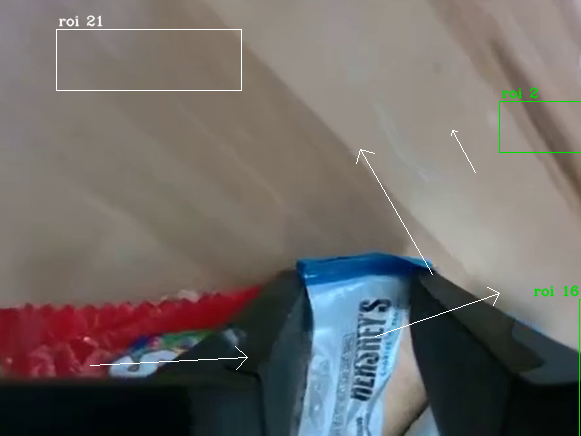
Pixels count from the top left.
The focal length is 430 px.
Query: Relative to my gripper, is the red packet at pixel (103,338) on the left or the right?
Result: Left
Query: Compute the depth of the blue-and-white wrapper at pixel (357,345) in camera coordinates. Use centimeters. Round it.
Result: 10 cm
